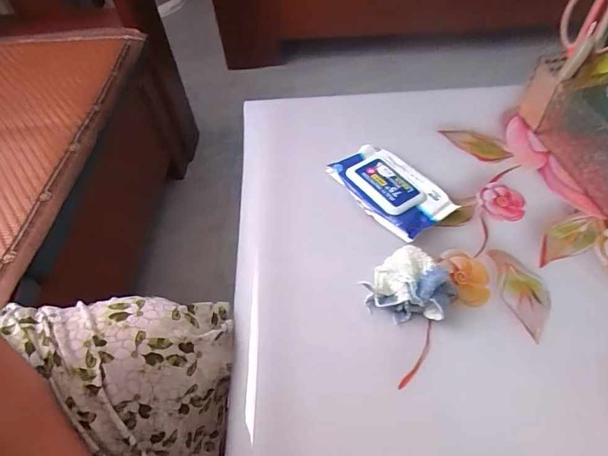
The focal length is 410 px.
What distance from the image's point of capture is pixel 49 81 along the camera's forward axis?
0.821m

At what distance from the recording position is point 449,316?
1.439ft

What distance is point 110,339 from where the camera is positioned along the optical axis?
374 millimetres

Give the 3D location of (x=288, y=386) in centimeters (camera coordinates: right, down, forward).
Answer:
(-3.1, 31.5, 82.4)

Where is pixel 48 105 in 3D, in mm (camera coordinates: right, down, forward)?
(-462, -221, 748)

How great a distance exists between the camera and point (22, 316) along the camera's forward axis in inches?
15.22

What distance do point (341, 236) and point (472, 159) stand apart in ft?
0.874

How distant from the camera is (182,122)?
43.91 inches

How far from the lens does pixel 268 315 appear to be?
82.4cm

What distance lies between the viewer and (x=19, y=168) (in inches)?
25.41

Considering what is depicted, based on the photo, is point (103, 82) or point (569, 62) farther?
point (103, 82)

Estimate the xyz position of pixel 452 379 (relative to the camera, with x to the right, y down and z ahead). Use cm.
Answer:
(24.0, 24.4, 66.7)

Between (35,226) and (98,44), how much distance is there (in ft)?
1.627

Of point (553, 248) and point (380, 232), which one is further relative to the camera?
point (380, 232)

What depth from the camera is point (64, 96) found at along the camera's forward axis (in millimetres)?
767

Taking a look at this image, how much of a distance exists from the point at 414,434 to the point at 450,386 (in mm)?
117

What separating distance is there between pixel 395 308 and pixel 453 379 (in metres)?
0.320

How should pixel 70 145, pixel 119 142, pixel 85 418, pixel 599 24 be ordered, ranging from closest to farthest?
1. pixel 85 418
2. pixel 599 24
3. pixel 70 145
4. pixel 119 142

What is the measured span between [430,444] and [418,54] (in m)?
1.189

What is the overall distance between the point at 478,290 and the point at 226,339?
0.920 feet

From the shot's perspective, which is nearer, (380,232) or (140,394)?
(140,394)

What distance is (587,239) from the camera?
0.482 metres

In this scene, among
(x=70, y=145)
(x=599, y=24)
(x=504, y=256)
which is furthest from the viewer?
(x=70, y=145)
